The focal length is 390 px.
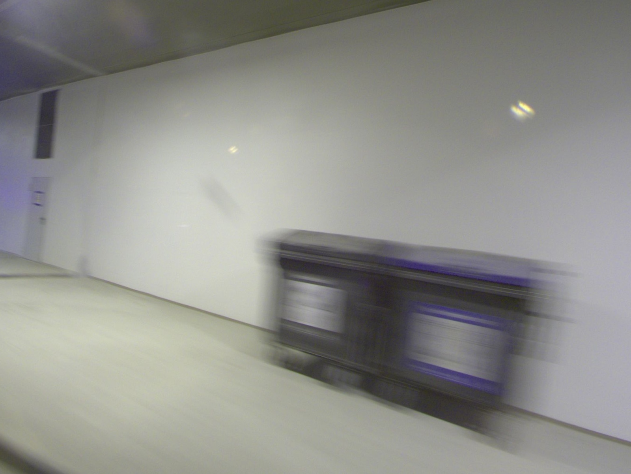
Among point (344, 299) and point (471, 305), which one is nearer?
point (471, 305)

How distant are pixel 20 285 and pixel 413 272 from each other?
22.5ft

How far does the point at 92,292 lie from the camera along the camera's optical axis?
6838 mm

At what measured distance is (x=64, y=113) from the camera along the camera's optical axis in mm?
9277

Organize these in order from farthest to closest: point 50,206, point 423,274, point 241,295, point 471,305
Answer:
1. point 50,206
2. point 241,295
3. point 423,274
4. point 471,305

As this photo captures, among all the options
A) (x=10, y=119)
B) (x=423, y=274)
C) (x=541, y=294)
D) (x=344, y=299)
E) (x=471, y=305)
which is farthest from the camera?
(x=10, y=119)

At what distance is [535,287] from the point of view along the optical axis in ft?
9.73

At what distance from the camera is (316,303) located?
12.5 ft

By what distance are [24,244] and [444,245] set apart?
1054 cm

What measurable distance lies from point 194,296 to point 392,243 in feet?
11.6

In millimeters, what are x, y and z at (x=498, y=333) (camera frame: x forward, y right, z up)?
(3049, 1427, -723)

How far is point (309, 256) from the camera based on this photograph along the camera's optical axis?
3.87m

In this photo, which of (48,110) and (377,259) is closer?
(377,259)

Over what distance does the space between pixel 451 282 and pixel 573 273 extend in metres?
1.44

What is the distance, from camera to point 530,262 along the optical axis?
328 centimetres

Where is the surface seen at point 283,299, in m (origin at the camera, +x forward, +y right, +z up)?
(4.09, -0.34, -0.64)

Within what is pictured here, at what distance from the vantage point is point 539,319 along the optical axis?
3122 millimetres

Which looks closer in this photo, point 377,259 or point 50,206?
point 377,259

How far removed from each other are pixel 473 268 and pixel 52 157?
33.3ft

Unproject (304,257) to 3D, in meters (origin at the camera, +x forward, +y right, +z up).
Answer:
(3.85, -0.11, -0.20)

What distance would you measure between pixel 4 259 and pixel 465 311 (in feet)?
36.2

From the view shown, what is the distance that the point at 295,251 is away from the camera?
392 centimetres

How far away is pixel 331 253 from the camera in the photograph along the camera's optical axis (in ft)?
12.2
